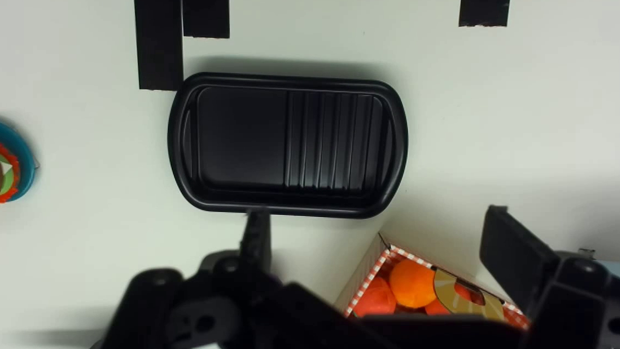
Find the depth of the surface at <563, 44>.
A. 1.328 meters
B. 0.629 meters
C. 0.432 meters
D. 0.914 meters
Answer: C. 0.432 meters
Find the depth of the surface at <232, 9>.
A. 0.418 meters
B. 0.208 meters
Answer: A. 0.418 meters
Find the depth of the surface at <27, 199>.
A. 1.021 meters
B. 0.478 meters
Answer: B. 0.478 meters
